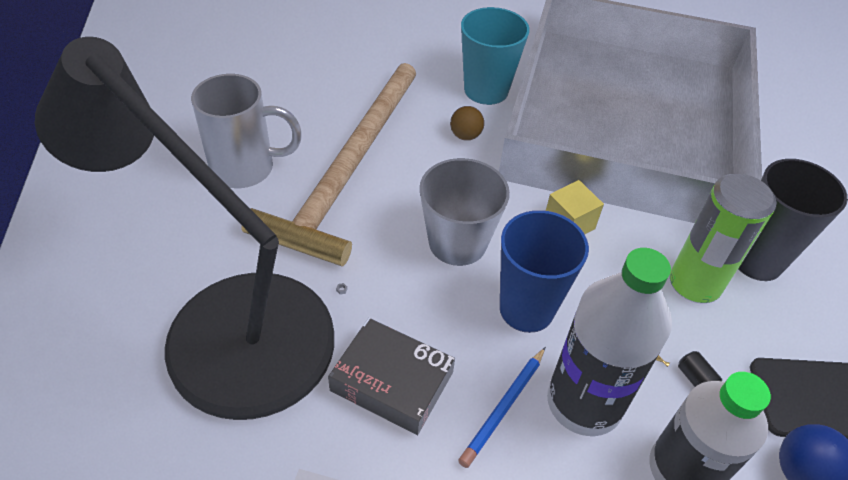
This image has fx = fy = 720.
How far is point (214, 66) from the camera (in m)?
0.91
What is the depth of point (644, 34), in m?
0.95
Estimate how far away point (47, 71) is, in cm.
210.4
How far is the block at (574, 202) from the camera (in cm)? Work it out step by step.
Actual size: about 5.2 cm
Edge pixels: (555, 191), (599, 217)
Apparent size = sqrt((599 - 555)^2 + (217 - 191)^2) = 51 px
Depth = focal length * actual size / apparent size = 720 * 5.2 / 51 = 73.4 cm
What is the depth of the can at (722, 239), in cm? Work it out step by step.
Actual size: about 5.0 cm
Edge pixels: (694, 225), (747, 251)
Apparent size = sqrt((747 - 694)^2 + (251 - 225)^2) = 59 px
Depth = focal length * actual size / apparent size = 720 * 5.0 / 59 = 61.0 cm
